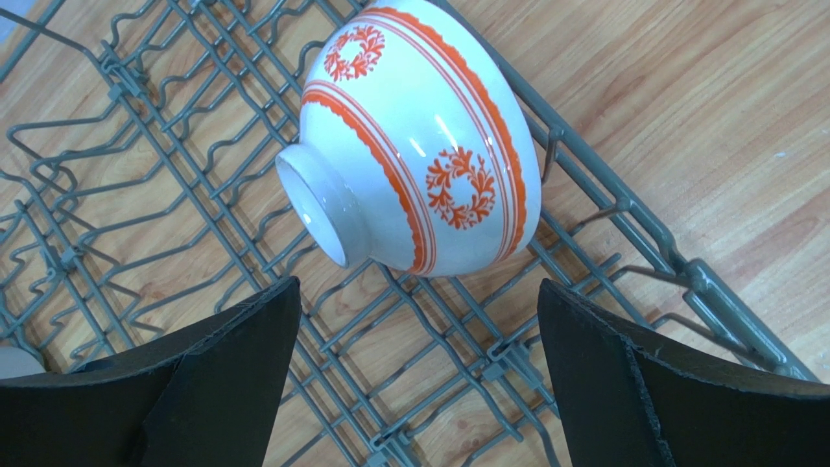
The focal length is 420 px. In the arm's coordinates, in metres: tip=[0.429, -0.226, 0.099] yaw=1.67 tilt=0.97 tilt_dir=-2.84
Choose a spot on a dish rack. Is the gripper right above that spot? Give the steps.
Dish rack: pixel (73, 294)
Going straight down, the gripper lands at: (461, 282)
Gap right in the image ≈ -0.272 m
Gap up in the image ≈ -0.015 m
Image right, in the arm's axes = (cos(yaw), sin(yaw)) = (cos(1.67), sin(1.67)) = (-0.099, 0.995)
Image up, in the arm's axes = (-sin(yaw), cos(yaw)) = (-0.995, -0.099)
Move = gap right × image right + gap up × image up = -0.272 × (-0.099, 0.995) + (-0.015) × (-0.995, -0.099) = (0.042, -0.269) m
New position = tip + move = (0.429, -0.226) + (0.042, -0.269) = (0.471, -0.495) m
Distance to move = √(0.042² + (-0.269)²) = 0.272 m
Lined up (within 0.02 m)? 0.272 ≥ 0.02, so no
